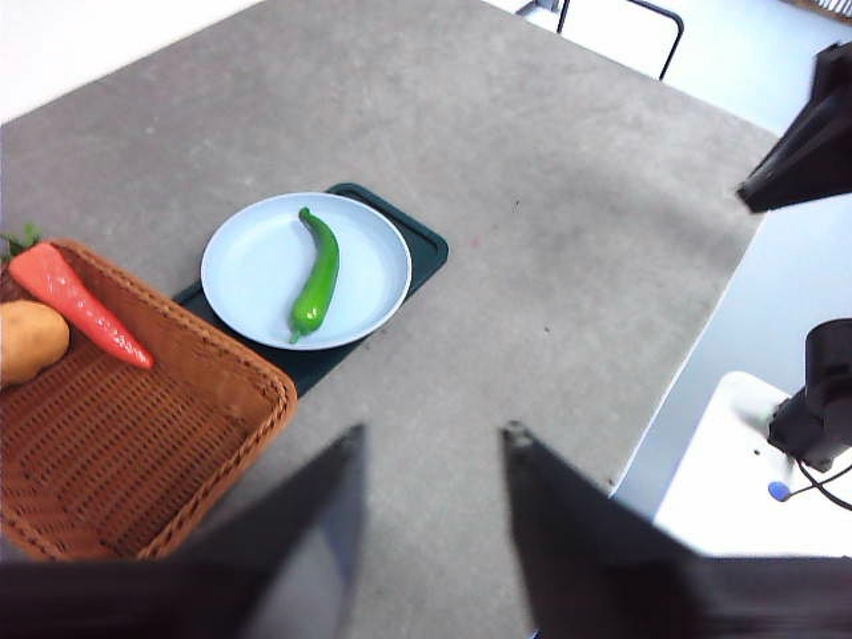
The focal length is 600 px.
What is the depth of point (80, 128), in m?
0.72
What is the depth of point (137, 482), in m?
0.47
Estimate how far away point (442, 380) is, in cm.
56.3
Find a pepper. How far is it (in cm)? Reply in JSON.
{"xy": [312, 305], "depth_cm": 56.9}
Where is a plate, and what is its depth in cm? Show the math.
Location: (258, 258)
Opposite edges: (201, 271), (410, 271)
Span in pixels = 410 - 201 = 209 px
True span ≈ 20.4 cm
Distance from the camera = focal length * true span / span in pixels = 600 * 20.4 / 209 = 58.6 cm
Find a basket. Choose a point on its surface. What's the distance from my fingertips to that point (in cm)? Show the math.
Where the fingertips would meet: pixel (435, 442), depth ≈ 13.3 cm
Basket: pixel (120, 453), depth ≈ 47.9 cm
Ahead = object depth - fingertip depth = 47.9 - 13.3 = 34.6 cm
Right of the fingertips ≈ -24.9 cm
Down from the fingertips ≈ 7.8 cm
Distance = sqrt(ahead^2 + right^2 + down^2) = sqrt(34.6^2 + (-24.9)^2 + 7.8^2) = 43.3 cm
